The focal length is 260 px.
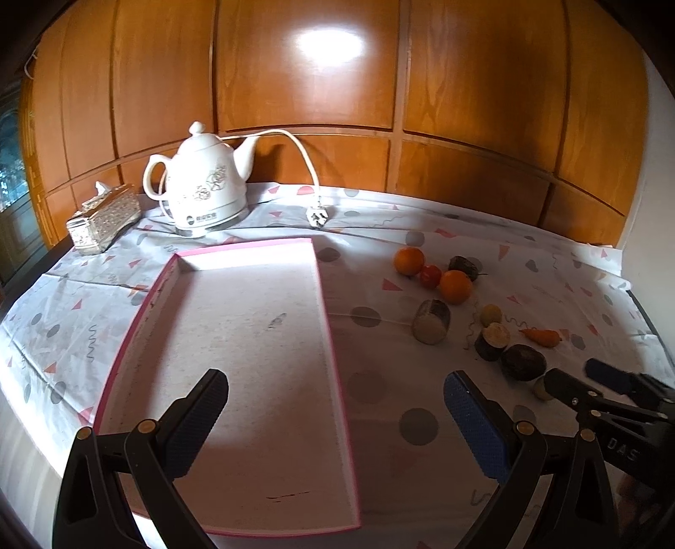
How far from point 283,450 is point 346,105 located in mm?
523

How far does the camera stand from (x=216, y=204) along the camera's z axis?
1.242ft

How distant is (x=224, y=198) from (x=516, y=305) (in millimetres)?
471

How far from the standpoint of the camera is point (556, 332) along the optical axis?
224 millimetres

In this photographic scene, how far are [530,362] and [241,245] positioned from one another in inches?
13.51

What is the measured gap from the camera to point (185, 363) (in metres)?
0.196

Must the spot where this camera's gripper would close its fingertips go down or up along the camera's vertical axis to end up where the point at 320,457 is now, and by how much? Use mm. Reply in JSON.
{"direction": "down", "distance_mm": 72}

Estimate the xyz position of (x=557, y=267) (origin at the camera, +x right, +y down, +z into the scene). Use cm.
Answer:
(42.0, -5.1, 35.4)

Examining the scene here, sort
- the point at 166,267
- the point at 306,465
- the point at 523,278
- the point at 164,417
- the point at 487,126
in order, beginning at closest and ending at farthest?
the point at 164,417 → the point at 306,465 → the point at 166,267 → the point at 523,278 → the point at 487,126

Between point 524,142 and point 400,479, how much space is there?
0.603 meters

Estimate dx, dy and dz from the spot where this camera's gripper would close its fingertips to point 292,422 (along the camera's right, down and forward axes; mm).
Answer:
(-30, 55, 36)

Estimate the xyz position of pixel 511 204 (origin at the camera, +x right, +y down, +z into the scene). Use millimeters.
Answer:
(392, -201, 454)

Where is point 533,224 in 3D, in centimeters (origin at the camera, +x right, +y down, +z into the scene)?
(47.1, -16.7, 46.6)

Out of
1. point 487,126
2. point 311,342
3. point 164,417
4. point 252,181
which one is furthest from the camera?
point 252,181

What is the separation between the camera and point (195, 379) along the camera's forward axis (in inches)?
7.31

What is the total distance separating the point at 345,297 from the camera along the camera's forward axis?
0.276 metres

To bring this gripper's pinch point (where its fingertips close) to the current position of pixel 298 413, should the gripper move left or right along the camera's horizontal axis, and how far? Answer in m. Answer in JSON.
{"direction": "left", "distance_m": 0.026}

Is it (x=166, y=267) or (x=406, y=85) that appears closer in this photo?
(x=166, y=267)

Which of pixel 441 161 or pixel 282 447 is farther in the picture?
pixel 441 161

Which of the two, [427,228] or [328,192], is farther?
[328,192]

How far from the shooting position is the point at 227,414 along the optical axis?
16.5cm

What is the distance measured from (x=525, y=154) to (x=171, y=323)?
673 millimetres

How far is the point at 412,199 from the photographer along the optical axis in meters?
0.477

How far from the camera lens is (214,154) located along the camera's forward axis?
13.58 inches

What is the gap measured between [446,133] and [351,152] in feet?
0.634

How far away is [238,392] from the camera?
0.181m

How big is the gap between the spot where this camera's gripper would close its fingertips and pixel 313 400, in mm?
68
